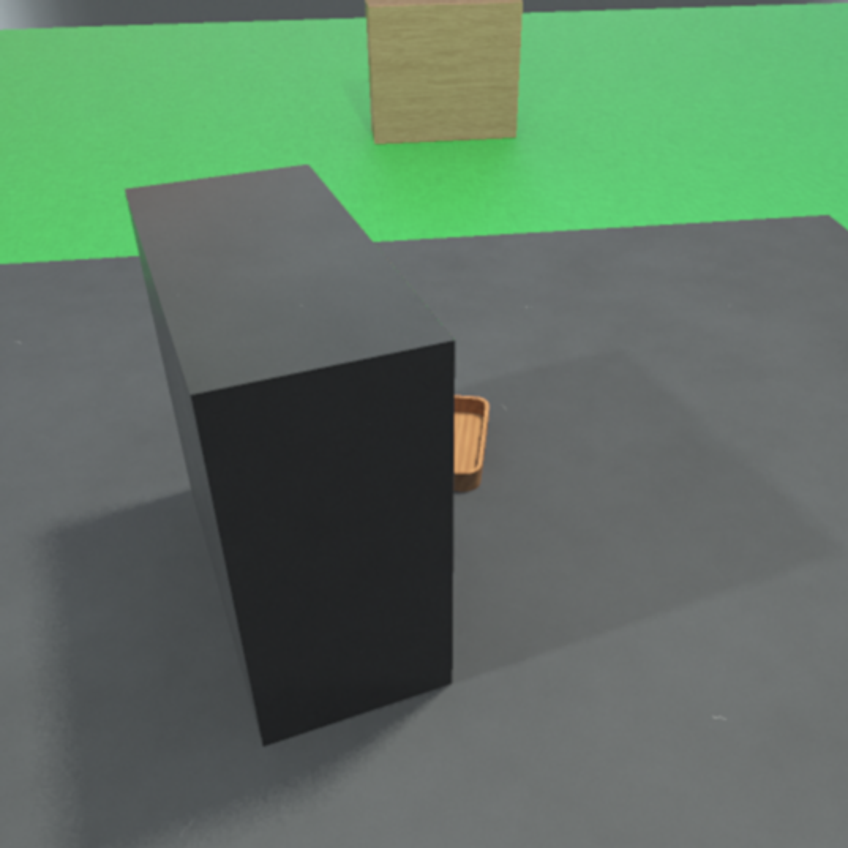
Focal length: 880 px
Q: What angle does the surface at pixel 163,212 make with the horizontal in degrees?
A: 0°
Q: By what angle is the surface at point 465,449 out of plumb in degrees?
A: 90°
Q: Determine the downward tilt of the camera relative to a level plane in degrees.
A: 35°
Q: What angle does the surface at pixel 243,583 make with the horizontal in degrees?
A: 90°
